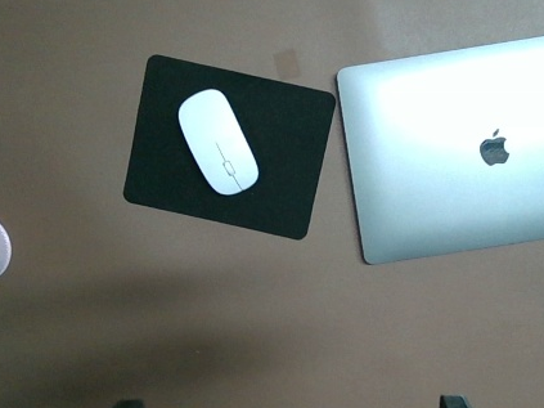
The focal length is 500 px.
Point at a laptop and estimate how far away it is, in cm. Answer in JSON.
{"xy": [500, 143], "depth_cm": 52.5}
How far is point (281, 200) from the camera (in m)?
0.54
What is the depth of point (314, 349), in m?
0.56
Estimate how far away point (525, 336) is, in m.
0.55
